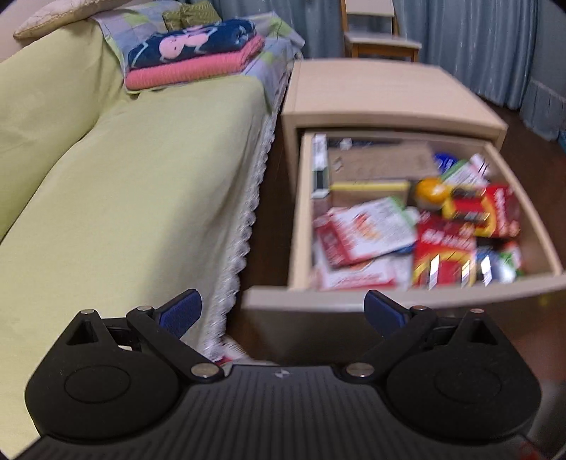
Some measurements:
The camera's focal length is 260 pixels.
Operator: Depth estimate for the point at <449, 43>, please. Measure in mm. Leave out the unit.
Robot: 1158
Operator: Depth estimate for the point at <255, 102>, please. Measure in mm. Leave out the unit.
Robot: 738
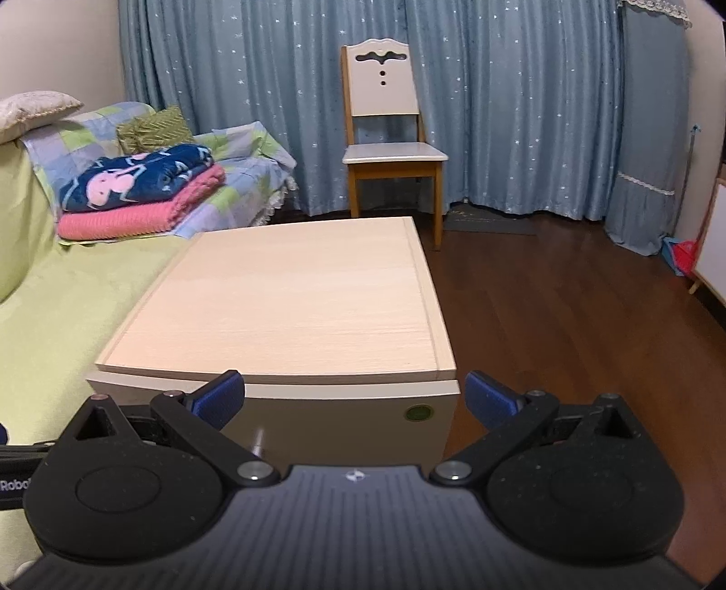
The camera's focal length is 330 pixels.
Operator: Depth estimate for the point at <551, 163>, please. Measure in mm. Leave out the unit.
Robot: 1574
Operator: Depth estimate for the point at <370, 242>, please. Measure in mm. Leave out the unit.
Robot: 510
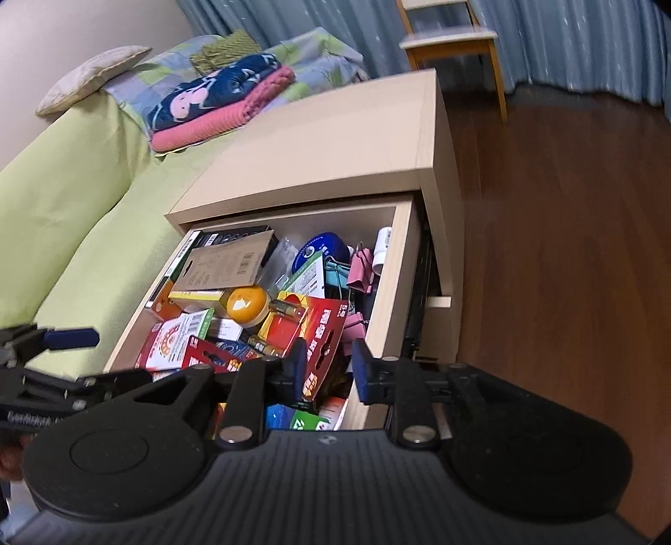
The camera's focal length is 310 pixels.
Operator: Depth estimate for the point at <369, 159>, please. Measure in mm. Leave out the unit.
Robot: 278
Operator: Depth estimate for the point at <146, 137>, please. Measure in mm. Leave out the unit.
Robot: 1026
